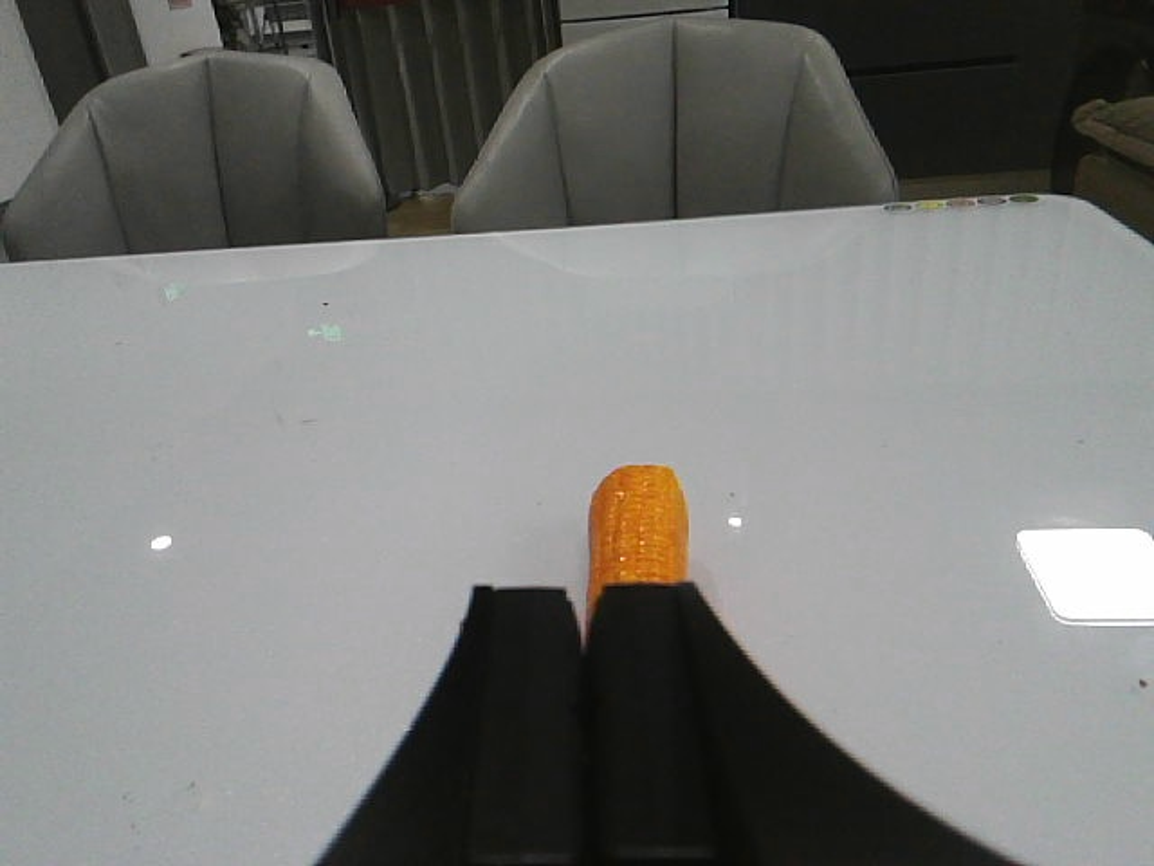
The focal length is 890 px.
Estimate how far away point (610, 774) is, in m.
0.087
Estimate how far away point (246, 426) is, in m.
0.567
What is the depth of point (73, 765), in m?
0.334
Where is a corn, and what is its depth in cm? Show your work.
Position in the image: (639, 515)
Edge pixels: (590, 540), (687, 542)
Span in the image = sqrt((687 - 590)**2 + (542 - 540)**2) = 97 px
Actual span ~ 4.0 cm
Depth = focal length * actual span / span in the image = 890 * 4.0 / 97 = 36.7 cm
